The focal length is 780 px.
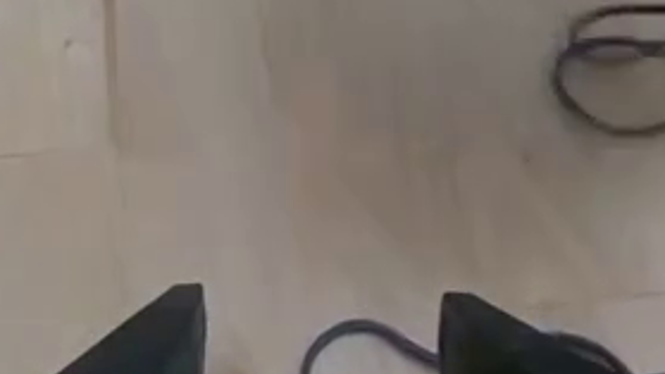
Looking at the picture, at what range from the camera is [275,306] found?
0.633 feet

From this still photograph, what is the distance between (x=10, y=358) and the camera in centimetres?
17.9

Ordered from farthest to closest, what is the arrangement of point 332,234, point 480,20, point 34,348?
point 480,20, point 332,234, point 34,348

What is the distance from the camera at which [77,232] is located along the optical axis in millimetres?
199

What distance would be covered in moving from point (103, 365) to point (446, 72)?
0.602 ft

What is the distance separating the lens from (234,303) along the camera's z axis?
192mm

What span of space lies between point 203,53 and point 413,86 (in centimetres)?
6.5

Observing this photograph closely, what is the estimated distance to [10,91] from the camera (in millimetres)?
223

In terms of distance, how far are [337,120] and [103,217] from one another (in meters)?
0.073

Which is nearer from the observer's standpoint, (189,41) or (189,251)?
(189,251)

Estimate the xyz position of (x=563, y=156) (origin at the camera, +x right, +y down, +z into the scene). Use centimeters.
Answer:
(6.5, -0.9, 22.8)

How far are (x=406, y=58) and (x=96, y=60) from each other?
3.78 inches

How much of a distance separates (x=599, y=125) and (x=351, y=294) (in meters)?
0.094

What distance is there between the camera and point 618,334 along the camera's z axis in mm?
198

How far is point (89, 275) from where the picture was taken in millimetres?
193

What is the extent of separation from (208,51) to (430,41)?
2.75 inches

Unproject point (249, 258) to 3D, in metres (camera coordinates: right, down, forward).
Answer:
(-0.022, 0.019, 0.200)

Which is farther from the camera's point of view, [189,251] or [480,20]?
[480,20]

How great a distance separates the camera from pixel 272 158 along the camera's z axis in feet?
0.716

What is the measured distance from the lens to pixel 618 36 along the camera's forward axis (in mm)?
256

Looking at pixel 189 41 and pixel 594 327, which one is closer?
pixel 594 327

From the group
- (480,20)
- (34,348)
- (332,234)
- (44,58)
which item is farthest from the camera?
(480,20)

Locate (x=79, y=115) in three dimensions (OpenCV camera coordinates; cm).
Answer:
(-7.4, -2.1, 22.0)
